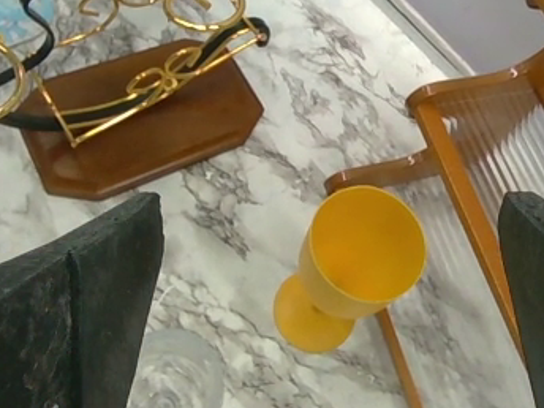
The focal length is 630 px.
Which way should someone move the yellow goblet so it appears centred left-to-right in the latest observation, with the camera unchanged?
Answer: left
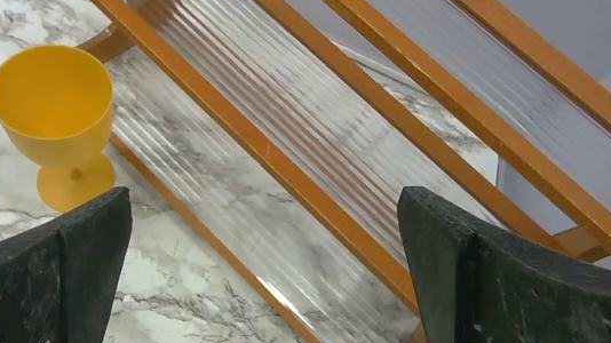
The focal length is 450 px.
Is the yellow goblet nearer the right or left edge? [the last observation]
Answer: left
